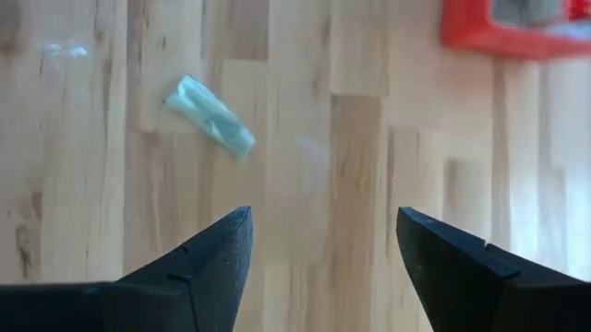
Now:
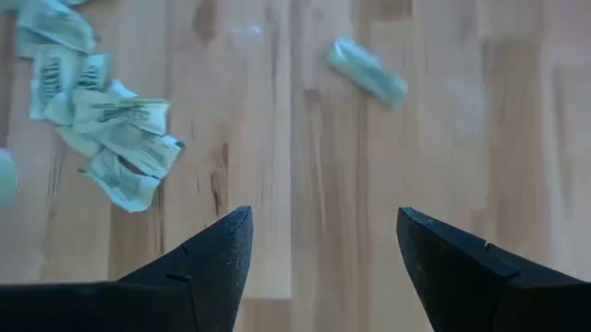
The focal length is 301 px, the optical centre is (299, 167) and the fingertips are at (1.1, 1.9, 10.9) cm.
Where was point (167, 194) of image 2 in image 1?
out of view
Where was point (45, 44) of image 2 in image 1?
out of view
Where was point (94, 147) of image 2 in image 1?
out of view
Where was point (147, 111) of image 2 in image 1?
out of view
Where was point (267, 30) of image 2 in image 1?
[97, 56]
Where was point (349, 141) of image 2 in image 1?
[191, 192]
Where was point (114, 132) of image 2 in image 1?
out of view
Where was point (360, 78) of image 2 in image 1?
[207, 125]
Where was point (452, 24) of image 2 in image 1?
[306, 74]
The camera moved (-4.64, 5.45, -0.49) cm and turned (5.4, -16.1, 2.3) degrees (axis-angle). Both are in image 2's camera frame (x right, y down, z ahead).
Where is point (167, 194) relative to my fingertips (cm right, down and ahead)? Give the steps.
Same point in image 1: out of view, so can't triangulate
Depth ≈ 21.3 cm
Right of the camera = (x − centre x) × depth / focal length = (167 − 299) × 21.3 / 301 = -9.3 cm
Down from the camera = (y − centre y) × depth / focal length = (194 − 167) × 21.3 / 301 = 1.9 cm
Offset = (right, down, depth) − fingertips = (-9.3, 1.9, 21.3) − (1.1, 1.9, 10.9) = (-10.4, 0.0, 10.4) cm
Between the fingers? no
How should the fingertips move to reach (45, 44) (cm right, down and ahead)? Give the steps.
Same point in image 1: out of view, so can't triangulate
Depth ≈ 22.6 cm
Right of the camera ≈ -19.4 cm
Down from the camera ≈ -9.4 cm
Offset = (right, down, depth) − fingertips = (-19.4, -9.4, 22.6) − (1.1, 1.9, 10.9) = (-20.5, -11.3, 11.7) cm
Between the fingers? no
